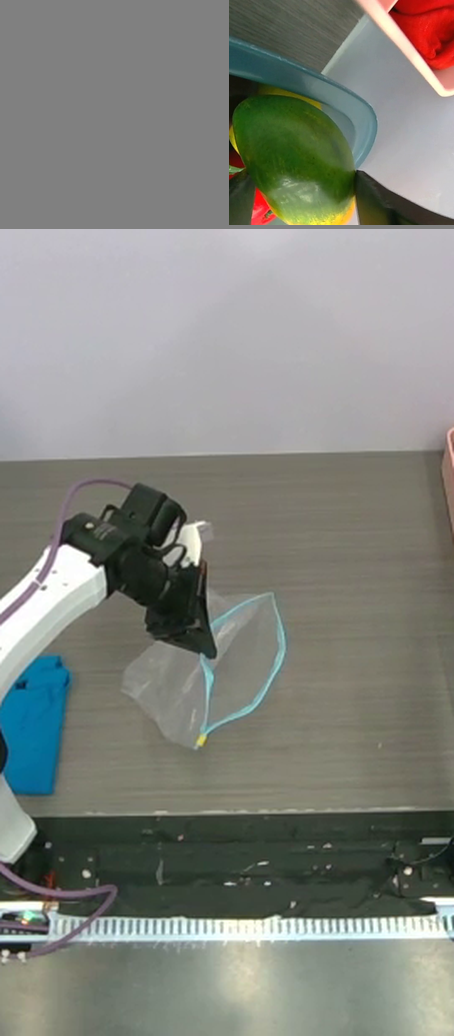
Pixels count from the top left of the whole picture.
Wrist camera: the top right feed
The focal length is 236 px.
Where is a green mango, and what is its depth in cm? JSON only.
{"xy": [291, 162], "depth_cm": 10.8}
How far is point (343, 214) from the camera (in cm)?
12.5
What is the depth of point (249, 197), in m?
0.123
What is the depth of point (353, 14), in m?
0.185
